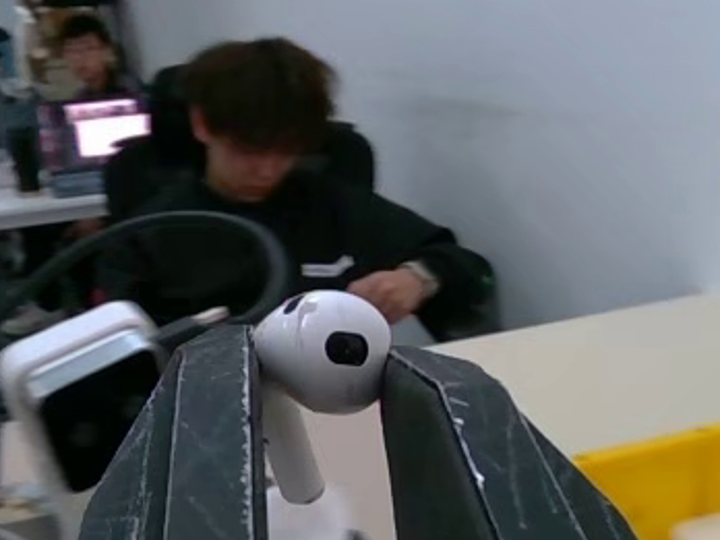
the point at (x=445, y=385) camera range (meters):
0.082
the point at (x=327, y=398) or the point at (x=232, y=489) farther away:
point at (x=327, y=398)
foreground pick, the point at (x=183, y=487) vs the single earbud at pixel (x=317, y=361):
point at (x=183, y=487)
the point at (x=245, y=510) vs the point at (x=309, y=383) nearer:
point at (x=245, y=510)
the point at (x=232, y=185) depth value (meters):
1.258
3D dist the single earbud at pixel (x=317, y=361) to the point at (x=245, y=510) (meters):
0.036
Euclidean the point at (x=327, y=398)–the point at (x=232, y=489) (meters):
0.035
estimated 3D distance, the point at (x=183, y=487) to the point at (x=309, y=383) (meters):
0.034
